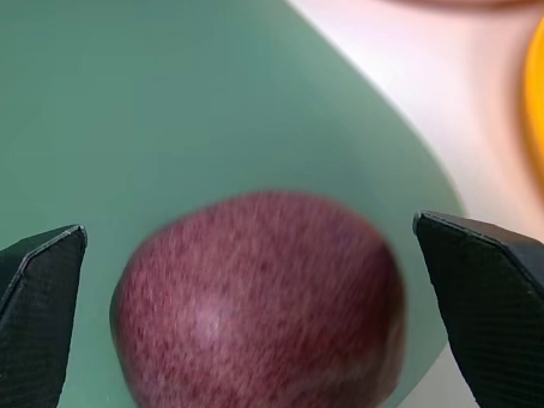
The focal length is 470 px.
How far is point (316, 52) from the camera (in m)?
0.198
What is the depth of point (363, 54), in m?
0.198
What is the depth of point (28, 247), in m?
0.079
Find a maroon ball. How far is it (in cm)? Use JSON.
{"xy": [259, 308], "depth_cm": 8.8}
